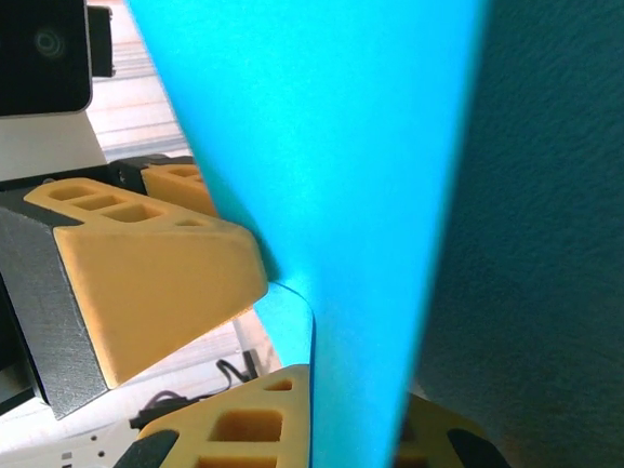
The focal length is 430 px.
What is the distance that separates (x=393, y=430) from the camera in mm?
62

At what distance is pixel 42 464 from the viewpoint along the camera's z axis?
0.400 meters

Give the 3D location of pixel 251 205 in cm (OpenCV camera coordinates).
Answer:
(-1.3, -0.6, 9.4)

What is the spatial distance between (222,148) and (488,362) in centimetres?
6.7

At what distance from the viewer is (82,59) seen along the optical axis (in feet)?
0.453

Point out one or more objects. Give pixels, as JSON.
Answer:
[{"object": "paper", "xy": [335, 133]}]

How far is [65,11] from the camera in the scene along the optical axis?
12.9cm

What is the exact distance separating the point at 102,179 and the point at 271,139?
86 mm

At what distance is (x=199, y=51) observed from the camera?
0.280 ft

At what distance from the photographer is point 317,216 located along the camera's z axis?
80 millimetres

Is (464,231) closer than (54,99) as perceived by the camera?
Yes

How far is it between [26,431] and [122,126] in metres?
0.483

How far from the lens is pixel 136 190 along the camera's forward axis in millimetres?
137

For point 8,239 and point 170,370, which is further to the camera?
point 170,370

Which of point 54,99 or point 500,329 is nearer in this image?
point 500,329

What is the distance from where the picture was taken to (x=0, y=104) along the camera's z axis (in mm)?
122

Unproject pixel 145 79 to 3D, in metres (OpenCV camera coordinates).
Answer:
(-0.244, -0.226, 0.616)
